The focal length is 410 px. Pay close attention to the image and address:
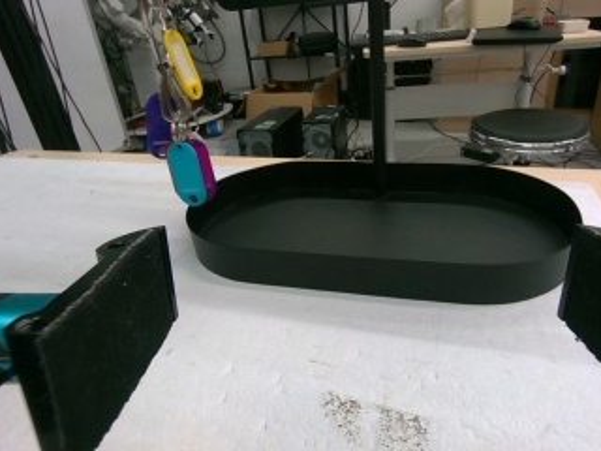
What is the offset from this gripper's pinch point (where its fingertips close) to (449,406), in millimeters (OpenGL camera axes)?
(55, -79, -75)

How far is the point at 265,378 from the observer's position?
0.708 feet

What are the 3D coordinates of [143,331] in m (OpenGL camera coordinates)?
(-0.030, -0.021, -0.080)

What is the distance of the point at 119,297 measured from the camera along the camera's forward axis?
74 millimetres

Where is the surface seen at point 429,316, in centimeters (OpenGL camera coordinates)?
(7.7, -5.4, -24.0)

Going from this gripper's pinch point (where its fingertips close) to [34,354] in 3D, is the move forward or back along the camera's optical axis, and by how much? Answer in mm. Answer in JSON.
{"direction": "back", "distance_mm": 56}

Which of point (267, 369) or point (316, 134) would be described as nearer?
point (267, 369)

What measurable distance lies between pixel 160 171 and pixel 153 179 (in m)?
0.03

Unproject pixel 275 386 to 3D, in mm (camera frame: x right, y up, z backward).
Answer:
(-13, -83, -211)

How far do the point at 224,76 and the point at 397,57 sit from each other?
6.096 feet

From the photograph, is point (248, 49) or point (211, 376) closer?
point (211, 376)

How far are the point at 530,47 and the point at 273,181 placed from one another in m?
1.22

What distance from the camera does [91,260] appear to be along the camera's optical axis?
13.58 inches

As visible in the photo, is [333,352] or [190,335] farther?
[190,335]

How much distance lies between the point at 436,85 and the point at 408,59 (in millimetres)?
1009

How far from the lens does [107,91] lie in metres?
2.32

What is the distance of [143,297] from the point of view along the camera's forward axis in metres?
0.08

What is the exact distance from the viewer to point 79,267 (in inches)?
13.21

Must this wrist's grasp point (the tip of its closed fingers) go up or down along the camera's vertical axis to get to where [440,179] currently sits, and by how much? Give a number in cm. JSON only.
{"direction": "up", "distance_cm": 4.8}

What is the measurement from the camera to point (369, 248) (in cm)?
31.0

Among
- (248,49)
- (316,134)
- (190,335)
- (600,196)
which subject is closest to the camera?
(190,335)

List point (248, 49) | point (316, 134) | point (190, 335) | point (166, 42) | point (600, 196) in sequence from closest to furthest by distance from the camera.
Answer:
point (190, 335), point (166, 42), point (600, 196), point (316, 134), point (248, 49)

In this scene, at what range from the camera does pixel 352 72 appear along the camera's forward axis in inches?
100.86

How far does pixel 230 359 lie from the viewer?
0.23 meters

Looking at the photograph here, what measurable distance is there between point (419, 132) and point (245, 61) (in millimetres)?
1318

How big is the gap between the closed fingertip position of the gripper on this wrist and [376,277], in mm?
149

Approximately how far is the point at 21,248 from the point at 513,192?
43.4cm
